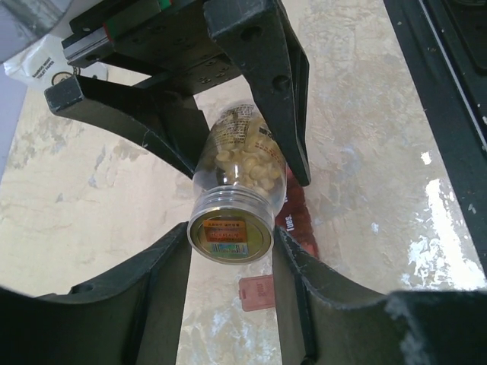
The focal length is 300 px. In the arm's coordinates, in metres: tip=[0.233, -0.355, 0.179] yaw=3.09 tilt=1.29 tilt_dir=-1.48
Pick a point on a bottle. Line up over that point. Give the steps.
Bottle: at (239, 179)
Spot straight below the gripper: (231, 233)
Gap right in the picture: about 0.010 m
Gap up in the picture: about 0.024 m
Picture right, in the arm's axes = (cos(yaw), sin(yaw)) = (cos(3.09), sin(3.09)) = (-0.999, 0.052)
Picture up, in the arm's axes = (-sin(yaw), cos(yaw)) = (-0.052, -0.999)
Move = gap right * picture right + gap up * picture up = 0.010 * (-0.999, 0.052) + 0.024 * (-0.052, -0.999) = (-0.011, -0.023) m
Goal = tip + move = (0.233, -0.355) + (-0.011, -0.023) = (0.222, -0.378) m
Distance to move = sqrt((-0.011)^2 + (-0.023)^2) = 0.025 m
Lined up before moving (within 0.02 m)? 0.025 >= 0.02, so no
